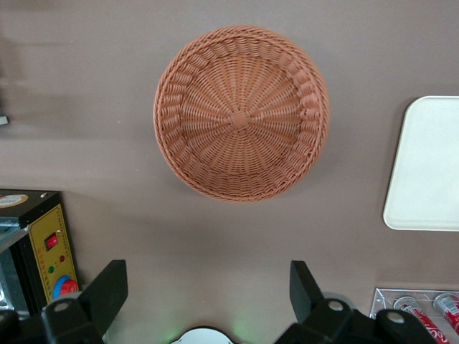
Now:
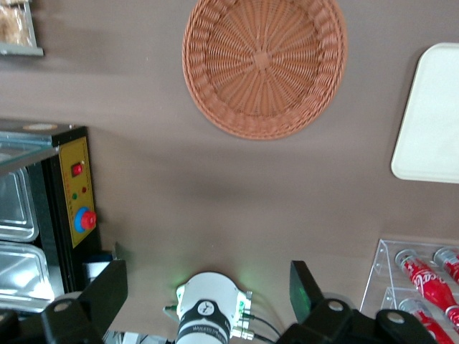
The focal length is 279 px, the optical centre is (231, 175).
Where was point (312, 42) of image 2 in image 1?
[292, 99]
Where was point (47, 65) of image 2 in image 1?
[13, 132]
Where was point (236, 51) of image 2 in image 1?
[212, 113]
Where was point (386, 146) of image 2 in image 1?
[376, 197]
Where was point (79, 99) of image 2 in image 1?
[51, 164]
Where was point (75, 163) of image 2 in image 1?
[49, 235]
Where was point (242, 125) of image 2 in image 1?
[224, 186]
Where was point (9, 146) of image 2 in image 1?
out of view
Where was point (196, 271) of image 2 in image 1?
[187, 327]
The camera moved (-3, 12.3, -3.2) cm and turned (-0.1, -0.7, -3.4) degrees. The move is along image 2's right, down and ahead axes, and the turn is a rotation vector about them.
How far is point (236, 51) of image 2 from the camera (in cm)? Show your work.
In image 1: (212, 113)
Lens distortion: small
With the camera's turn undone = (212, 113) rotated by (0.1, 0.7, 3.4) degrees = (219, 112)
Disparity in y = 112 − 51 = 61 px
Pixels from centre = 112 − 175 = -63 px
Depth = (focal length × move down − pixels from centre × move ahead) / disparity = (279 × 12.3 − (-63) × (-3.2)) / 61 = (3431.7 − 201.6) / 61 = 3230.1 / 61 = 53.0 cm
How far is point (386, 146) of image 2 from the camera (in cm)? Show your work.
In image 1: (376, 197)
Lens distortion: small
With the camera's turn undone = (376, 197) rotated by (0.1, 0.7, 3.4) degrees = (379, 205)
Disparity in y = 205 − 146 = 59 px
Pixels from centre = 205 − 175 = 30 px
Depth = (focal length × move down − pixels from centre × move ahead) / disparity = (279 × 12.3 − 30 × (-3.2)) / 59 = (3431.7 − (-96)) / 59 = 3527.7 / 59 = 59.8 cm
